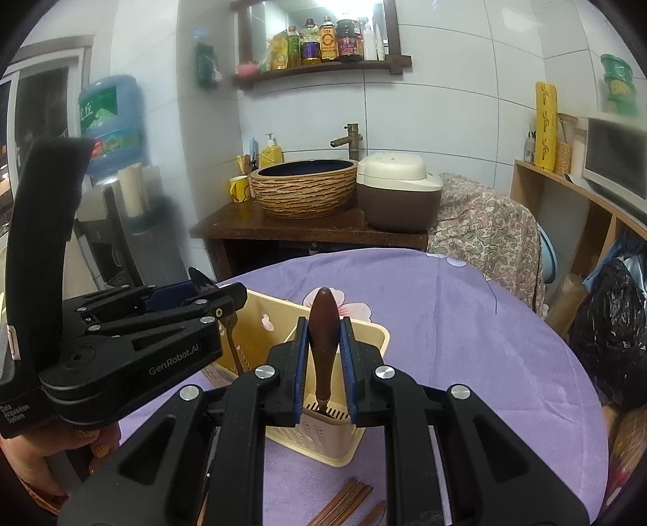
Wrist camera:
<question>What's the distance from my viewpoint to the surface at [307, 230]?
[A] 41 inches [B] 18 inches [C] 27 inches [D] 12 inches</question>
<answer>C</answer>
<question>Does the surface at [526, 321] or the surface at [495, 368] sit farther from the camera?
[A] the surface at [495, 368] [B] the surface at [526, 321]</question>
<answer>B</answer>
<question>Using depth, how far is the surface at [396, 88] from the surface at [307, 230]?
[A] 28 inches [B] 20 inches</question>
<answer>A</answer>
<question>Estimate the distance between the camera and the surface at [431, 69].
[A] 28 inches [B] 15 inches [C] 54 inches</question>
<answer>A</answer>
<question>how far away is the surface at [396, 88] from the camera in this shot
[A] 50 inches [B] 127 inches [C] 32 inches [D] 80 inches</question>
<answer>C</answer>
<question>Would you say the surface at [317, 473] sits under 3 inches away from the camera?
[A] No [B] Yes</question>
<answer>A</answer>
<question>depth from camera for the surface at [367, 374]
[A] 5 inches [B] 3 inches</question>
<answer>B</answer>
